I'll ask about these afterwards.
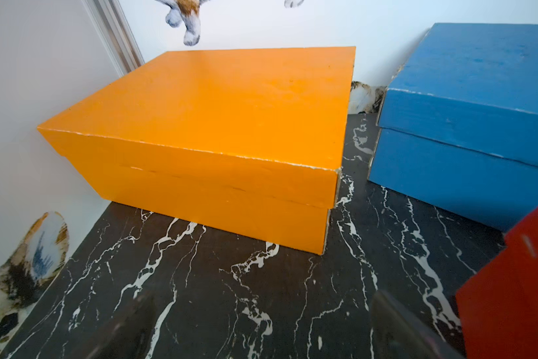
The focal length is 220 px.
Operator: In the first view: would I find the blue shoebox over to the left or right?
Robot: right
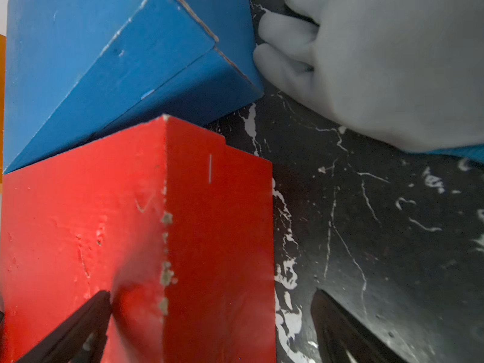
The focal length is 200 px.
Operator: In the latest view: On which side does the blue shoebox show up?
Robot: left
